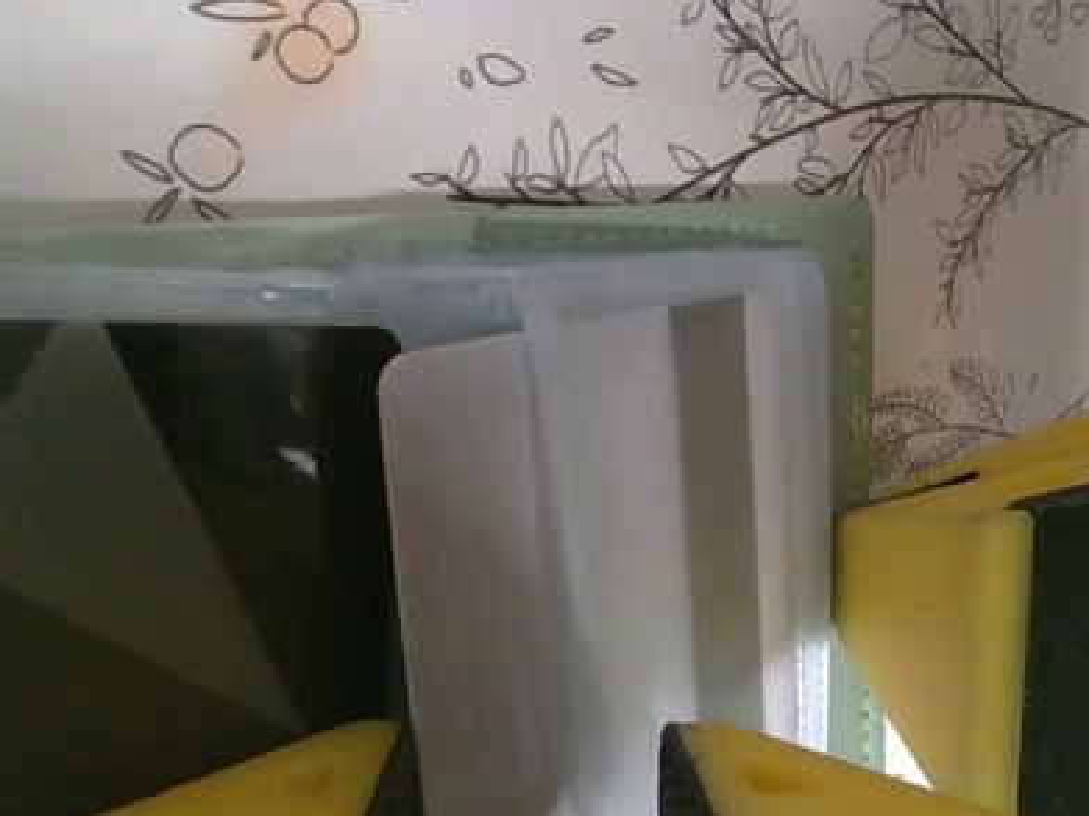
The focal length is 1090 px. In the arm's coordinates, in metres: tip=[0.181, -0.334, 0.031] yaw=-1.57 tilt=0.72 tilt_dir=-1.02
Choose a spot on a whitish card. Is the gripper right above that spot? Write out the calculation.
Whitish card: at (541, 569)
Where the gripper would land: (512, 754)
Error right in the image ~ 0.004 m
Error up in the image ~ 0.016 m
Image right, in the arm's axes = (cos(yaw), sin(yaw)) = (cos(-1.57), sin(-1.57)) = (0.001, -1.000)
Image up, in the arm's axes = (-sin(yaw), cos(yaw)) = (1.000, 0.001)
Move = error right * image right + error up * image up = 0.004 * (0.001, -1.000) + 0.016 * (1.000, 0.001) = (0.016, -0.004) m
New position = tip + move = (0.181, -0.334) + (0.016, -0.004) = (0.197, -0.338) m
Distance to move = sqrt(0.016**2 + (-0.004)**2) = 0.016 m
Lined up (within 0.02 m)? 0.016 < 0.02, so yes
